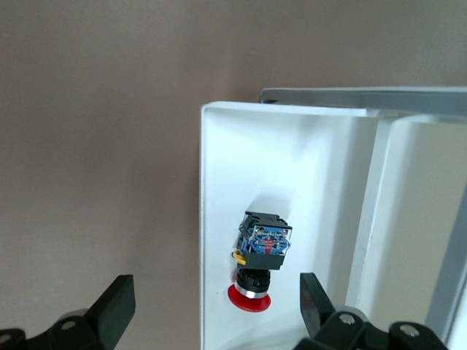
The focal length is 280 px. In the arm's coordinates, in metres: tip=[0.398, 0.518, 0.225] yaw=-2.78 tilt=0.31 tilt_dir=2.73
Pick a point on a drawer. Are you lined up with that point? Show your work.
Drawer: pixel (220, 219)
Going straight down, the gripper lands at: (200, 221)
Error right in the picture ≈ 0.016 m
Error up in the picture ≈ -0.003 m
Picture right, in the arm's axes = (cos(yaw), sin(yaw)) = (cos(-2.78), sin(-2.78)) = (-0.935, -0.354)
Picture up, in the arm's axes = (-sin(yaw), cos(yaw)) = (0.354, -0.935)
Move = error right × picture right + error up × picture up = 0.016 × (-0.935, -0.354) + (-0.003) × (0.354, -0.935) = (-0.016, -0.003) m
Target = tip + move = (0.398, 0.518) + (-0.016, -0.003) = (0.382, 0.515) m
Distance to move = √((-0.016)² + (-0.003)²) = 0.016 m
Lined up (within 0.02 m)? 0.016 < 0.02, so yes
